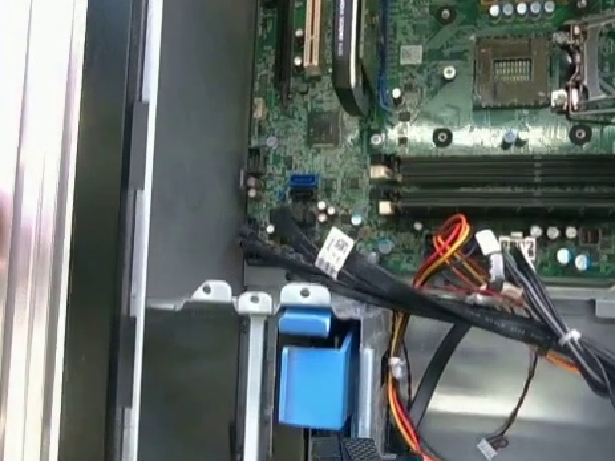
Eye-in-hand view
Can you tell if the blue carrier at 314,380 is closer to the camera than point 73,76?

yes

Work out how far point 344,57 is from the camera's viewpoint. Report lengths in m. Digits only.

0.261

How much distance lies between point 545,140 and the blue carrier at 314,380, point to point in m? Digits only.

0.207

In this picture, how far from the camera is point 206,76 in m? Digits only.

0.271

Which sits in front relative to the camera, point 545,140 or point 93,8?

point 93,8

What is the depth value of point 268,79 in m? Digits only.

0.345

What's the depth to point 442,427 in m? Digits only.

0.312

